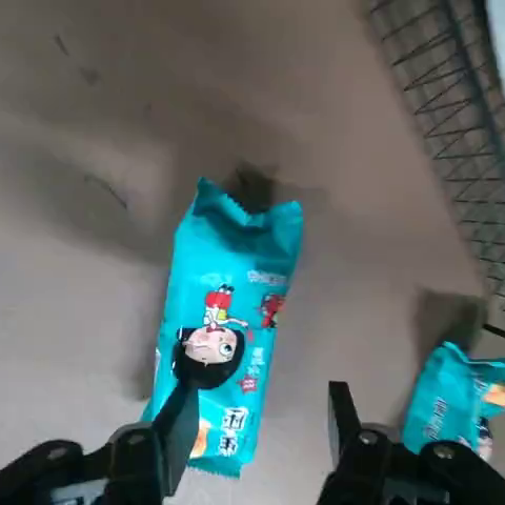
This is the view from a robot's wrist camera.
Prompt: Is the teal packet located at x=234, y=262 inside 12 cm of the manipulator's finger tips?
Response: Yes.

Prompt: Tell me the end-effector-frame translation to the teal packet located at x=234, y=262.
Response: Left: 1.3 cm, then up: 5.0 cm, then forward: 1.4 cm.

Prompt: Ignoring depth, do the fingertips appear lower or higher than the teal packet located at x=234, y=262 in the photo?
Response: Lower.

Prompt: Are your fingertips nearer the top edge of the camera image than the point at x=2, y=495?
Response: Yes.

